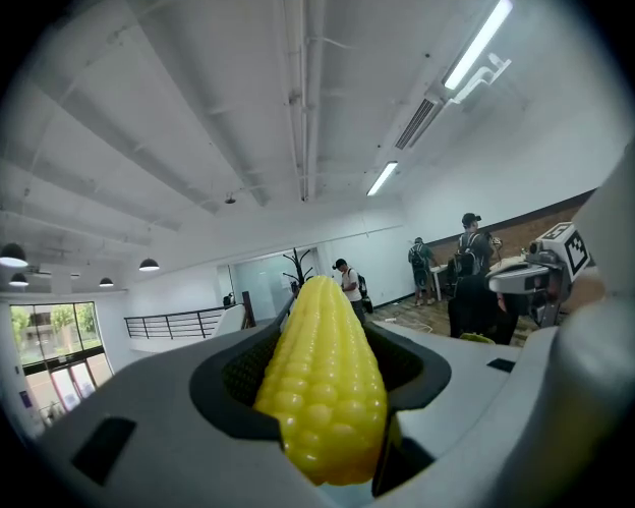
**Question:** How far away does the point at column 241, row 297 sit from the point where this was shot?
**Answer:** 490.0 cm

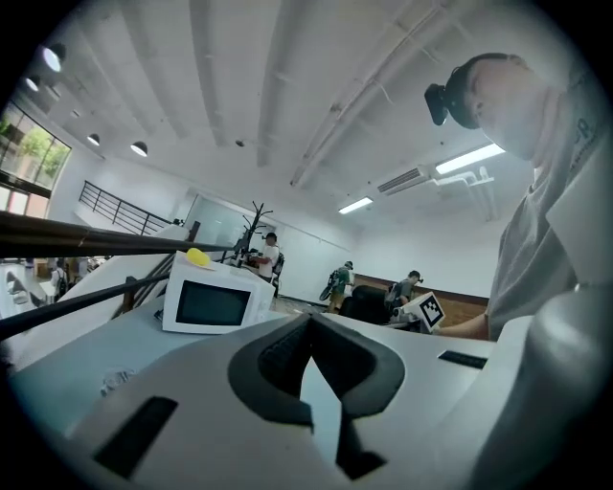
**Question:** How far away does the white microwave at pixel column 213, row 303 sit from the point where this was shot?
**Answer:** 47.2 cm

